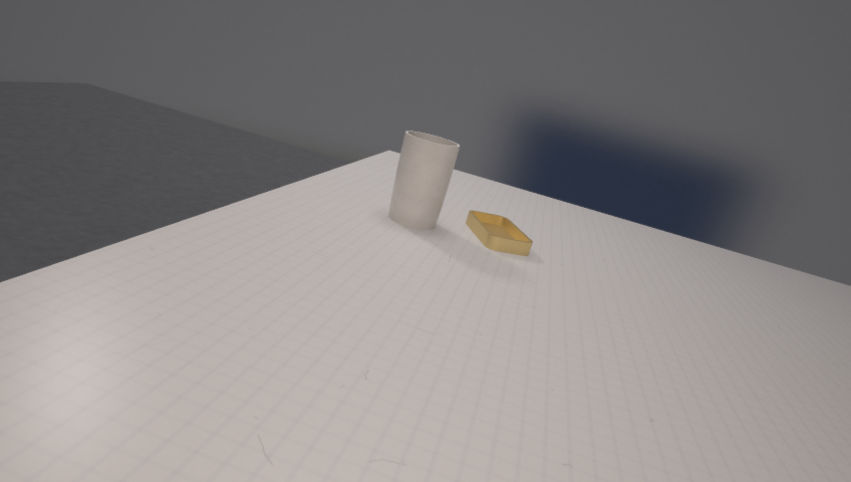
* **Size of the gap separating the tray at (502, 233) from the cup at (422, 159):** 5 centimeters
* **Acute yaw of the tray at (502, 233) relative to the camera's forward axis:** 17 deg
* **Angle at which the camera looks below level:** 17 deg
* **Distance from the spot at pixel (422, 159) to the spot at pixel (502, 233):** 15 centimeters
